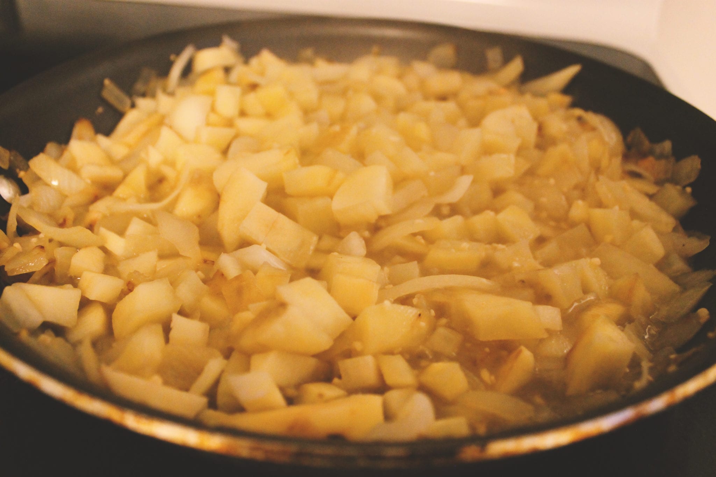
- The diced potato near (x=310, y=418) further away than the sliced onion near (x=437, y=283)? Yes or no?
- No.
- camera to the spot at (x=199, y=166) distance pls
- 33.7 centimetres.
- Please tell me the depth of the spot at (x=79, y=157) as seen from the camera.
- 34.5 centimetres.
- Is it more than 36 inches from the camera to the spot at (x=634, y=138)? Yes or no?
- No.
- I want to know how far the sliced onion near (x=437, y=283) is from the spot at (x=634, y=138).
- 15.5 centimetres.
